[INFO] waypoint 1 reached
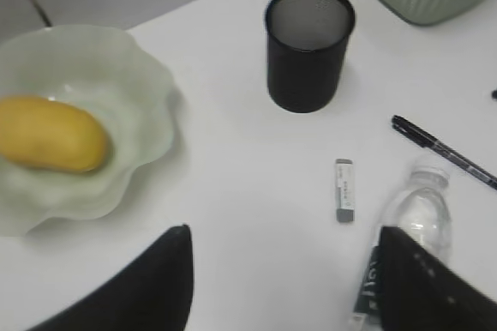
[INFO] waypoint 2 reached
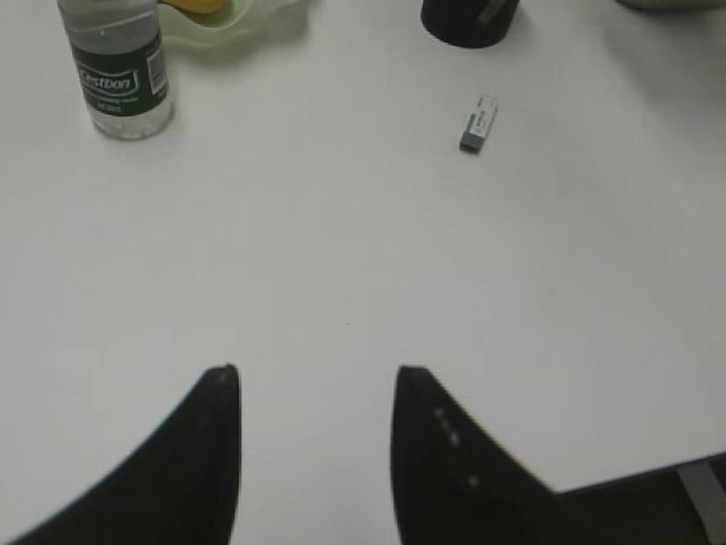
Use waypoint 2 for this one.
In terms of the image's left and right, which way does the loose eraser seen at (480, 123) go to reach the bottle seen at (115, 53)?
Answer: Left
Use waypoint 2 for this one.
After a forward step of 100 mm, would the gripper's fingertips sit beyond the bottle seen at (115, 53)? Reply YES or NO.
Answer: NO
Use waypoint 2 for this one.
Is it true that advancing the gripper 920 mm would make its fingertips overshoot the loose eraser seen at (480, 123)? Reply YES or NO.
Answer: YES
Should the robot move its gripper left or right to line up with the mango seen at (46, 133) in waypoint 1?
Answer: Left
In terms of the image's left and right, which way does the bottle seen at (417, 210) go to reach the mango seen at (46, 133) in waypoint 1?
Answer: Left
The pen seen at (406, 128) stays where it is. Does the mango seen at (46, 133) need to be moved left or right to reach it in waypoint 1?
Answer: Right
